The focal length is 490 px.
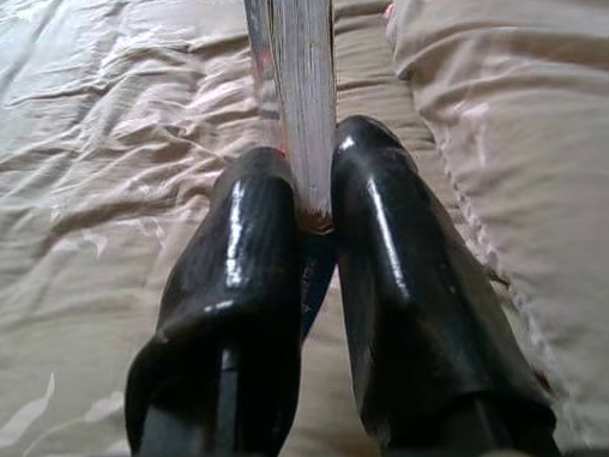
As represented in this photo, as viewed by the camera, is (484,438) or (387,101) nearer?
(484,438)

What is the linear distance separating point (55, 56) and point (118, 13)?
0.451 ft

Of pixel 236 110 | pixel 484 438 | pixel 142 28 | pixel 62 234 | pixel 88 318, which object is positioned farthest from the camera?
pixel 142 28

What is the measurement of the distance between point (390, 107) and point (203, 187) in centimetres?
22.2

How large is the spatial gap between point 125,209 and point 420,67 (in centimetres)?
32.7

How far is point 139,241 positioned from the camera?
44.0 cm

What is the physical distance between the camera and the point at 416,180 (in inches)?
2.98

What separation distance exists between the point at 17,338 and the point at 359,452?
0.286 meters

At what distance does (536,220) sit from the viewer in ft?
0.989

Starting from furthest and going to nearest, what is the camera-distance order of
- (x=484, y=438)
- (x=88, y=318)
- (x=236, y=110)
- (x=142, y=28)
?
(x=142, y=28)
(x=236, y=110)
(x=88, y=318)
(x=484, y=438)

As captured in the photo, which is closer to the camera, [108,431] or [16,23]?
[108,431]

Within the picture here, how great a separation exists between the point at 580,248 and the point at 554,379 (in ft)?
0.251

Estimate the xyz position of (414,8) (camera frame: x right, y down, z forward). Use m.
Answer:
(0.118, -0.238, 0.508)

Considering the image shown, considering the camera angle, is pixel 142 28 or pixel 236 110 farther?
pixel 142 28

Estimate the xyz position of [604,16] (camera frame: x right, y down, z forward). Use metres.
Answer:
(0.244, -0.173, 0.382)

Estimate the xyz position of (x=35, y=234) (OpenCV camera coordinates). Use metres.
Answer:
(-0.265, 0.006, 0.465)

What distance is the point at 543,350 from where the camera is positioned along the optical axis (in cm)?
28.5

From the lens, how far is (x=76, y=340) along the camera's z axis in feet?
1.239

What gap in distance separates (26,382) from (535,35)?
477 millimetres

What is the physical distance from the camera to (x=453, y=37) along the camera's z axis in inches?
16.80

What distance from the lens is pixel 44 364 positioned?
36.7cm

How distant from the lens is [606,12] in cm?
38.5

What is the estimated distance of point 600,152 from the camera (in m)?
0.300
